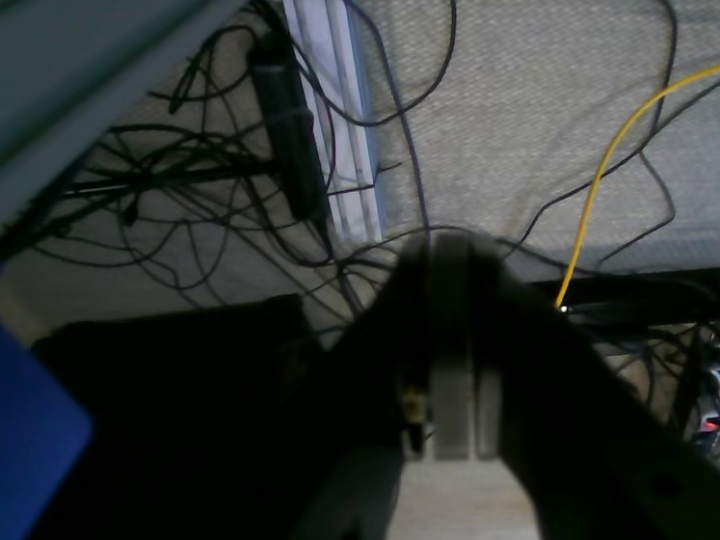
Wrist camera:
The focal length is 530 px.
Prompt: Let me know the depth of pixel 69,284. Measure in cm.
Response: 93.3 cm

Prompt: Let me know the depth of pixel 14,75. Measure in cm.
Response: 16.4 cm

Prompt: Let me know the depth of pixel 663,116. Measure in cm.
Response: 61.6 cm

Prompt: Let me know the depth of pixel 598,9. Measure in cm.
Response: 55.9 cm

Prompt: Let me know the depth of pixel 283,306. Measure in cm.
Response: 90.0 cm

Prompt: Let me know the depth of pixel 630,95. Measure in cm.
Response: 60.9 cm

